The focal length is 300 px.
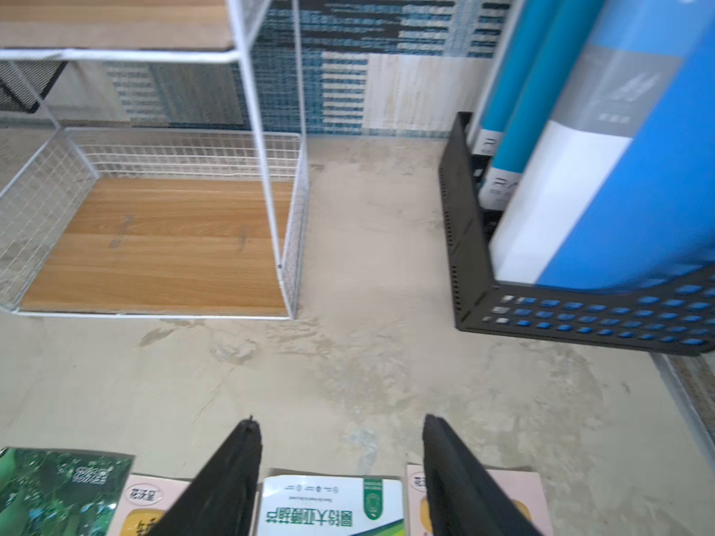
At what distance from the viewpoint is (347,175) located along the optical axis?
46.2 centimetres

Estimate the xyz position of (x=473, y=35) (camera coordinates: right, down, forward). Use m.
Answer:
(0.164, -0.312, 0.439)

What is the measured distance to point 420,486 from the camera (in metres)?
0.261

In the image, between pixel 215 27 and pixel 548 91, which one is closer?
pixel 215 27

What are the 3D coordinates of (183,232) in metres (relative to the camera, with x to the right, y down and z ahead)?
(-0.220, -0.042, 0.367)

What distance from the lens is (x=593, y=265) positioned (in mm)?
278

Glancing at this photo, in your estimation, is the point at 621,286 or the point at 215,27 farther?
the point at 621,286

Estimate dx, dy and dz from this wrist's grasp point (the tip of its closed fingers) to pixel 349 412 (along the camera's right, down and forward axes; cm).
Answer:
(-0.4, 7.8, 19.3)

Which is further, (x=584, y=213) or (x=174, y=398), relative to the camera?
(x=174, y=398)

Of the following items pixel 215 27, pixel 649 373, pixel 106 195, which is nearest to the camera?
pixel 215 27

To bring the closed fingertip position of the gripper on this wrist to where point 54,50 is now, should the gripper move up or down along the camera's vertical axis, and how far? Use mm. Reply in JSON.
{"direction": "up", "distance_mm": 138}

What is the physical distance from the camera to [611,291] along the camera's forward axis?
0.975 feet

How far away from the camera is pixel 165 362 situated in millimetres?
295

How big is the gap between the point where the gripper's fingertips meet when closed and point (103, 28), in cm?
17.7

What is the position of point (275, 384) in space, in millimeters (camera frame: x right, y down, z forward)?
(-82, 108, 294)

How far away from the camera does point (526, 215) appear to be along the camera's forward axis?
25.2 centimetres

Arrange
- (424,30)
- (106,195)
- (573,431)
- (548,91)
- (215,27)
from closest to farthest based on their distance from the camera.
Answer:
(215,27) < (548,91) < (573,431) < (106,195) < (424,30)

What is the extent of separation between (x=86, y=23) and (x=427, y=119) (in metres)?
0.497

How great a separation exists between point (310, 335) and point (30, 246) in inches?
14.63

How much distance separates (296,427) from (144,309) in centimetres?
19.9

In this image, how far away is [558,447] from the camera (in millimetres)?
290

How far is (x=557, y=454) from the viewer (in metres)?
0.287

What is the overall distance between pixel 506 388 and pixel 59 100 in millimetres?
775

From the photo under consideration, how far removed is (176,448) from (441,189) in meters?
0.427

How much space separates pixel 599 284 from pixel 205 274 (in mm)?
400

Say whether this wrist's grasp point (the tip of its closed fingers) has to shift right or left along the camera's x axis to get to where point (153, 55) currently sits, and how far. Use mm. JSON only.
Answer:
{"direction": "left", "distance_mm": 84}

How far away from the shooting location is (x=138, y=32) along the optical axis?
12.1 cm
